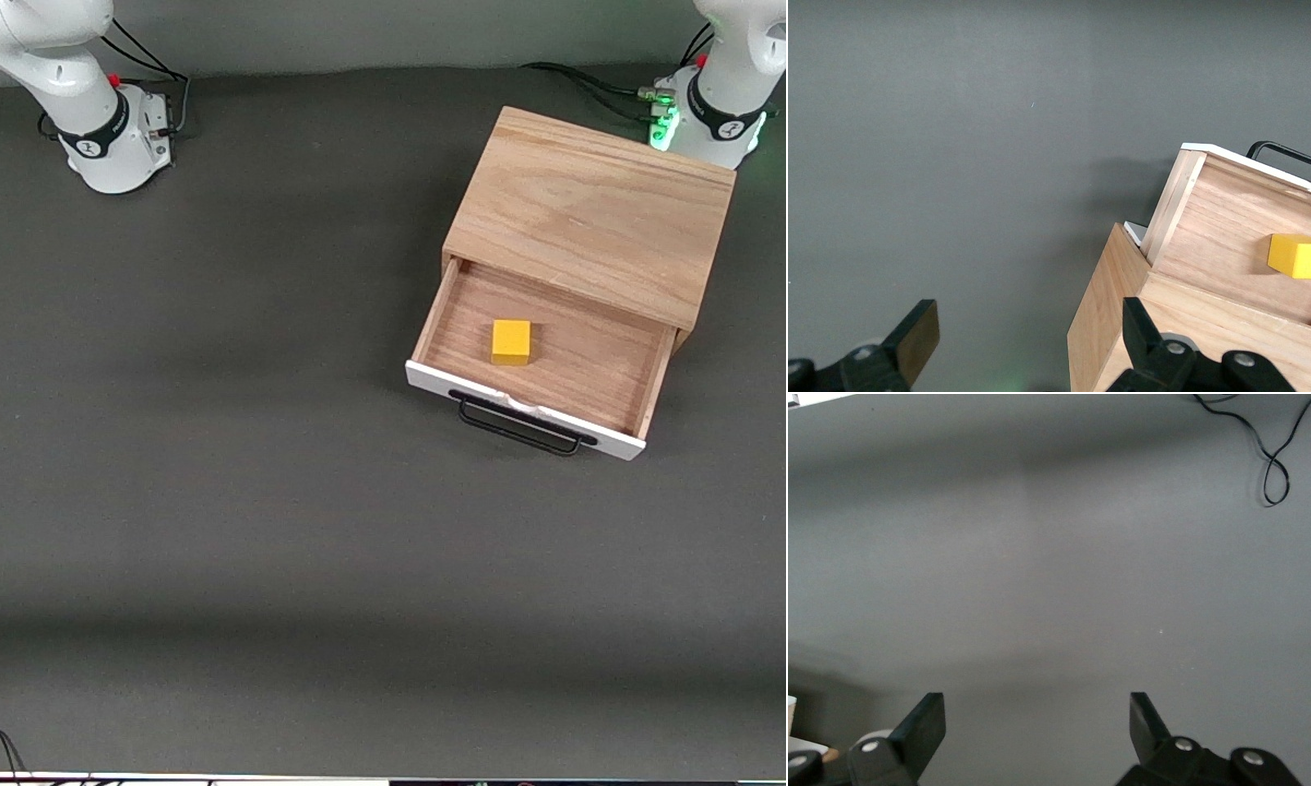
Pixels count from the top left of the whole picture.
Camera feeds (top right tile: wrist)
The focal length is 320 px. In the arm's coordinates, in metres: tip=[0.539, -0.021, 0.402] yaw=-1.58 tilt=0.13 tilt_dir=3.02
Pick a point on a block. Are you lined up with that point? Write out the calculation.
Block: at (1290, 256)
Going straight down, the gripper lands at: (1049, 185)
Error right in the picture ~ 0.336 m
Error up in the picture ~ -0.080 m
Picture right, in the arm's axes = (cos(yaw), sin(yaw)) = (cos(-1.58), sin(-1.58)) = (-0.009, -1.000)
Picture up, in the arm's axes = (-sin(yaw), cos(yaw)) = (1.000, -0.009)
Move = error right * picture right + error up * picture up = 0.336 * (-0.009, -1.000) + (-0.080) * (1.000, -0.009) = (-0.083, -0.335) m
New position = tip + move = (0.539, -0.021) + (-0.083, -0.335) = (0.456, -0.356) m
Distance to move = sqrt((-0.083)**2 + (-0.335)**2) = 0.345 m
Lined up (within 0.02 m)? 0.345 >= 0.02, so no
